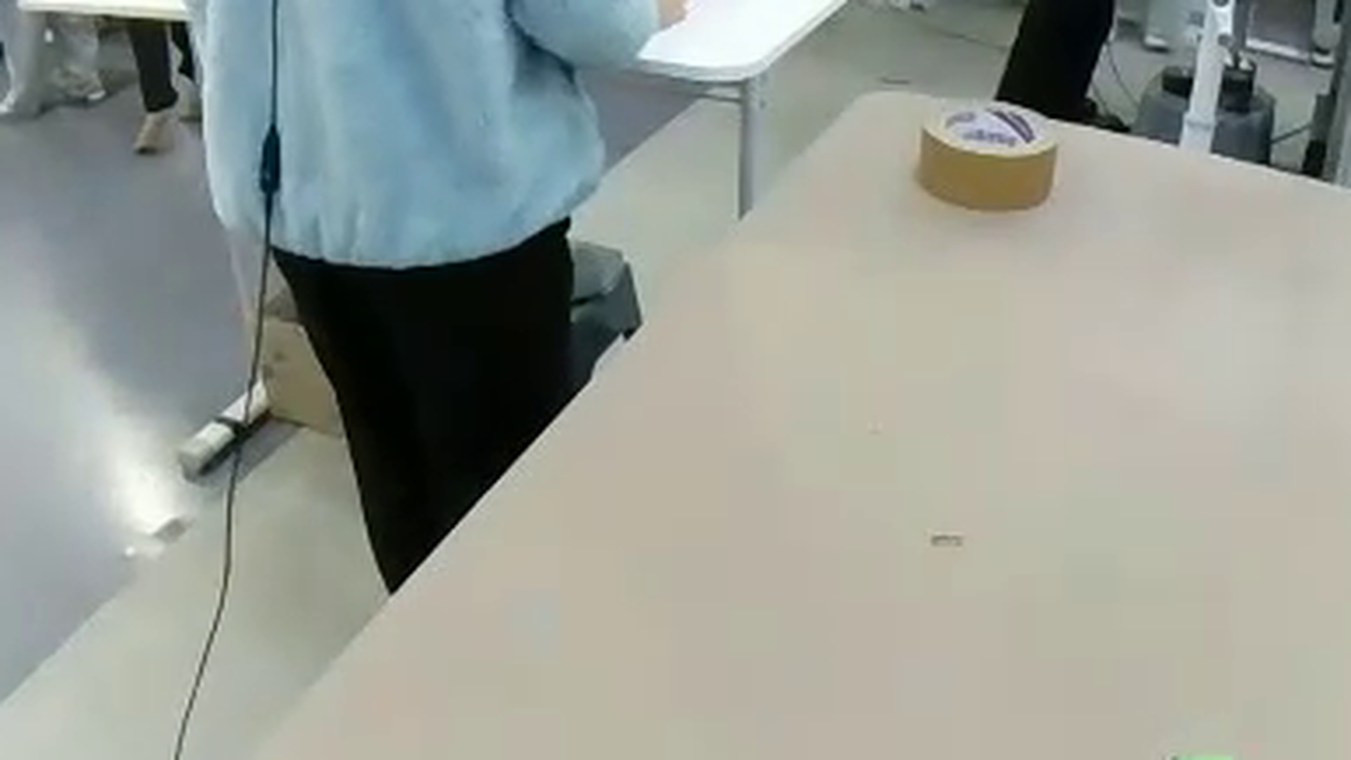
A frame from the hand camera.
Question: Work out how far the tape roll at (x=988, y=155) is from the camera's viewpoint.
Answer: 36.5 in.

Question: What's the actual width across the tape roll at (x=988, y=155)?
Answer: 4.1 in.

